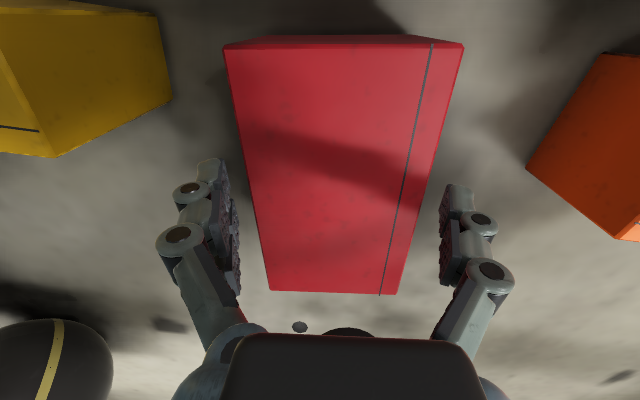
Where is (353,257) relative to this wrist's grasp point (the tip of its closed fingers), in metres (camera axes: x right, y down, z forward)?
(0.012, 0.038, 0.011)

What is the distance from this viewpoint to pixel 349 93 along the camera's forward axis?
102 mm

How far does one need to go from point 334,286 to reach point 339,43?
14.2cm

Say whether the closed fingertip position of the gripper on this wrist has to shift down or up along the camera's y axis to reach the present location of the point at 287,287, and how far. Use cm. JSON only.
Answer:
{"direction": "down", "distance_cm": 6.4}

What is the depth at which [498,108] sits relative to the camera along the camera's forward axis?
0.174 meters

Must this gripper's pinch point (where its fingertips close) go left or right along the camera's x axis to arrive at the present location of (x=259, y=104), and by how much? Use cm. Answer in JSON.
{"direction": "left", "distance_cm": 3.4}

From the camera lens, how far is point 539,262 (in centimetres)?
25.7

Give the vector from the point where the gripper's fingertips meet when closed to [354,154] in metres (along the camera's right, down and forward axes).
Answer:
(0.007, -0.018, -0.029)

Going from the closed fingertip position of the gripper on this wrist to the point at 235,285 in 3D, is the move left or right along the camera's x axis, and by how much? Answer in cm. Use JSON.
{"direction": "left", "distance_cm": 4.6}

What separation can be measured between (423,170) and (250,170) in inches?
3.27

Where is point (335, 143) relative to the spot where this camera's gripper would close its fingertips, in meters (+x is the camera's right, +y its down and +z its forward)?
(-0.002, -0.023, -0.031)

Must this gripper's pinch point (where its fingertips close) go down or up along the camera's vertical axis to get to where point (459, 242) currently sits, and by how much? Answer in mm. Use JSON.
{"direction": "down", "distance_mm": 20}

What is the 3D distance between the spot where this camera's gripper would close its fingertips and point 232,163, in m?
0.105

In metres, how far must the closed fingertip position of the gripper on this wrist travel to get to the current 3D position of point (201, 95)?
0.120

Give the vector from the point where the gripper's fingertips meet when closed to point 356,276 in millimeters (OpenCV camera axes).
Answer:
(15, 53, 21)

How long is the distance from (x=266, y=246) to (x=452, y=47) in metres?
0.131

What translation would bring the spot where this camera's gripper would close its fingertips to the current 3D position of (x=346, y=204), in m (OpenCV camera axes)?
(0.005, 0.005, -0.012)

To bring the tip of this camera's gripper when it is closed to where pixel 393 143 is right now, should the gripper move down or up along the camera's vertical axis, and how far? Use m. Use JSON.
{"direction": "up", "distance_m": 0.022}

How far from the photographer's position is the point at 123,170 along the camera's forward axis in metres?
0.216

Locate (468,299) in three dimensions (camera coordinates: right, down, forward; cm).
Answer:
(4.7, 3.2, 8.1)
